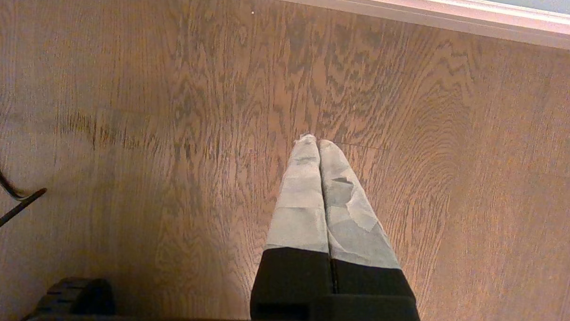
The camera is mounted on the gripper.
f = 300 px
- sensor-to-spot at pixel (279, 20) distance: 49.8 cm
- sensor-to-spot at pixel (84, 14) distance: 49.2 cm
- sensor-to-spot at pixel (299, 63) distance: 50.7 cm
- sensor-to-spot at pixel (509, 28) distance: 46.2 cm
